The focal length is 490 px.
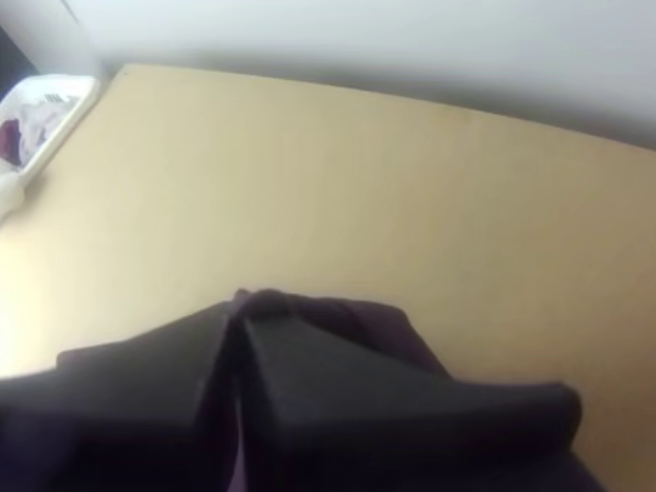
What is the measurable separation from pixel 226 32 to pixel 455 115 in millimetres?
467

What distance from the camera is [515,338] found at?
39.5 centimetres

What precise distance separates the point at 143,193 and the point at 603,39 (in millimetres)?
604

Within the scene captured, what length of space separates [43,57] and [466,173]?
1409mm

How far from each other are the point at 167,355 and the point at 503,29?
59.1 cm

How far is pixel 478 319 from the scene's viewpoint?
41.3cm

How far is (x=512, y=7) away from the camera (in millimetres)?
497

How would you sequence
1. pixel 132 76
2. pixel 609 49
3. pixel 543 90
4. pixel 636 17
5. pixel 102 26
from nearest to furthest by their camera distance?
1. pixel 636 17
2. pixel 609 49
3. pixel 543 90
4. pixel 132 76
5. pixel 102 26

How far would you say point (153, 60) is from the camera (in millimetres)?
979

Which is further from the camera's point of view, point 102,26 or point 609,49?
point 102,26

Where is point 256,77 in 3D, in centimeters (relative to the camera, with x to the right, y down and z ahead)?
(-9.7, -23.6, 65.8)

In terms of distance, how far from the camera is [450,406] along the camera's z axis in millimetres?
44

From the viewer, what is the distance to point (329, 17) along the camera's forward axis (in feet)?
2.141

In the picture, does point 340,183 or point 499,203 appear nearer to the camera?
point 499,203

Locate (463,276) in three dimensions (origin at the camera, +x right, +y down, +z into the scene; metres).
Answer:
(0.124, 0.030, 0.436)

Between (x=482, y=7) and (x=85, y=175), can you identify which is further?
(x=85, y=175)

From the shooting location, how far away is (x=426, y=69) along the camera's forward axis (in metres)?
0.655

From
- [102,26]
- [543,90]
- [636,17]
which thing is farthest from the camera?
[102,26]

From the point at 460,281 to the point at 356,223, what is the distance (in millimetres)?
124

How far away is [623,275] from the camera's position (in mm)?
388

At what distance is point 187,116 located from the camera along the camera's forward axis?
660 mm

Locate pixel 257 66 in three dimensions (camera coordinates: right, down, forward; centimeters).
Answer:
(-12.1, -32.1, 83.4)

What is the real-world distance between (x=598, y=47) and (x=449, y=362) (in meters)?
0.393
